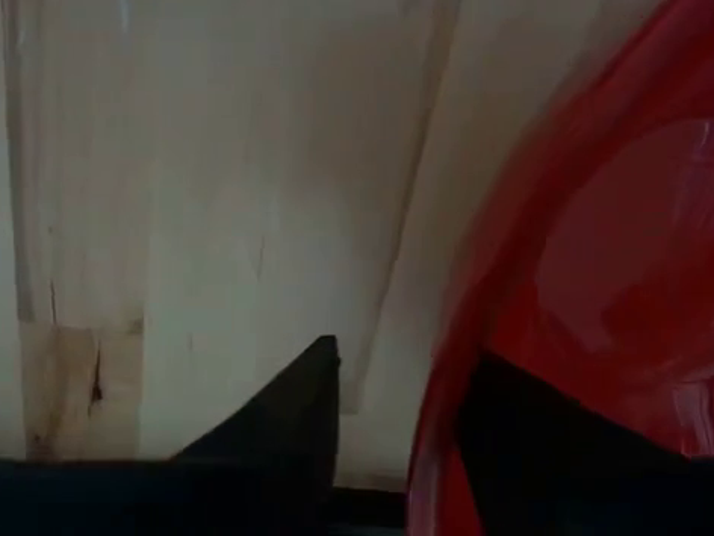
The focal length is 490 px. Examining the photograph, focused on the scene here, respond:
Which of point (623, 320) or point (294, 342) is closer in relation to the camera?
point (623, 320)

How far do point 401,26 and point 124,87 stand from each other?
3.58 inches

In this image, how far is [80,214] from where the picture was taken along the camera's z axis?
17.1 centimetres

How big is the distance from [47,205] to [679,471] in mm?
190

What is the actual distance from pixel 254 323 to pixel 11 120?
107mm

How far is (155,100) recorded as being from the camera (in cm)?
15.9

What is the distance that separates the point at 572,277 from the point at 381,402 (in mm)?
98

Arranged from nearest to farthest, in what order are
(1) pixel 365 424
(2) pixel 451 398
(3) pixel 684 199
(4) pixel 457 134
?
(2) pixel 451 398, (3) pixel 684 199, (4) pixel 457 134, (1) pixel 365 424

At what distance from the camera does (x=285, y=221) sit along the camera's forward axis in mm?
179

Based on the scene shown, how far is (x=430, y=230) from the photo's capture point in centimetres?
18.4

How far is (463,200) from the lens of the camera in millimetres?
181

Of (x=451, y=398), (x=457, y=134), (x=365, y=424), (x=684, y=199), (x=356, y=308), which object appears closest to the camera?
(x=451, y=398)

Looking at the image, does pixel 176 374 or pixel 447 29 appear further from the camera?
pixel 176 374

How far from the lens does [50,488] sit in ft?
0.114

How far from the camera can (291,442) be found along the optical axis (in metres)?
0.060

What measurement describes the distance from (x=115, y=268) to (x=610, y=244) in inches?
6.73

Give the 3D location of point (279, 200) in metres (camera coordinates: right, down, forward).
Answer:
(-0.028, -0.024, 0.176)

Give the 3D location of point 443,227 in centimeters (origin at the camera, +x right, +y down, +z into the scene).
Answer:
(3.3, -1.5, 18.4)

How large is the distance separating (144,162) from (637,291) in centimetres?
16.8

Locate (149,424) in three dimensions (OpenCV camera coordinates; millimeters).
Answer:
(-89, 67, 208)

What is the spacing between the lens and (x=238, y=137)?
0.166 meters

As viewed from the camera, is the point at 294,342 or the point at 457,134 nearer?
the point at 457,134

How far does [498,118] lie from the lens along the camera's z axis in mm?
170
